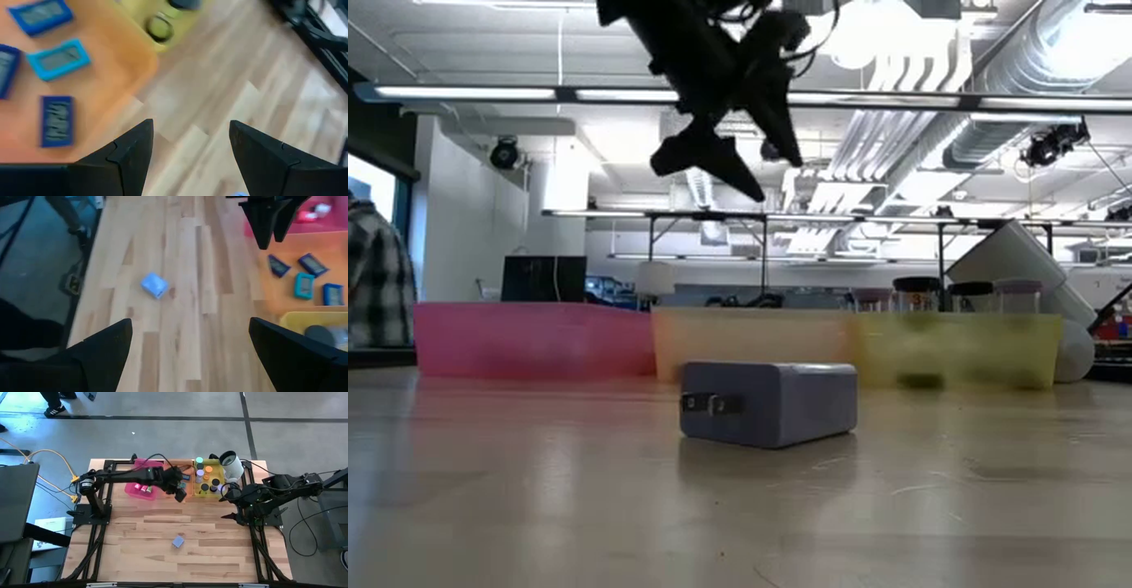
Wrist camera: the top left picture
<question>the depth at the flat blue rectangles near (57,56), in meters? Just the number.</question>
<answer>0.223</answer>
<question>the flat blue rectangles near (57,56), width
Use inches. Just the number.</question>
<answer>1.4</answer>
